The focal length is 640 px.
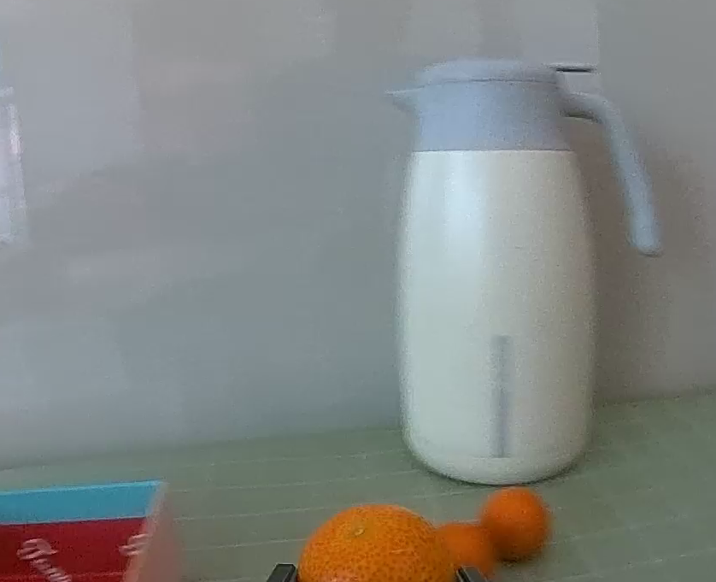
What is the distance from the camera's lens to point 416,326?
405mm

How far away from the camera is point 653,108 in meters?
0.482

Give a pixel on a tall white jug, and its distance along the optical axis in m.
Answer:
(494, 282), 0.372 m

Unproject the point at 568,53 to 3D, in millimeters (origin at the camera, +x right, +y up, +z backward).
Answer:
(163, 198, -472)

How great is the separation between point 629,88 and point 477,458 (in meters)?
0.327

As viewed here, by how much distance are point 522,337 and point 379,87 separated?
0.224 m

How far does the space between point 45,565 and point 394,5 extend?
45.6cm

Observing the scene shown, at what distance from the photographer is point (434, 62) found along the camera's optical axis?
1.547 ft

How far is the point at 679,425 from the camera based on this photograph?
455 mm

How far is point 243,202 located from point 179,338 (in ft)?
0.396

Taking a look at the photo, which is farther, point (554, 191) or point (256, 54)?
point (256, 54)

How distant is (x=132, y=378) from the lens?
0.506 metres

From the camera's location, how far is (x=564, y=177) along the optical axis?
376mm

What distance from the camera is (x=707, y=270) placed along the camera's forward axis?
19.99 inches

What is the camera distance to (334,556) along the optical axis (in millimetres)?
121

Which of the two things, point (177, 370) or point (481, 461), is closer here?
point (481, 461)

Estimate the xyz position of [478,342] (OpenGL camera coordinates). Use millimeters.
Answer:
(72, -30, -378)
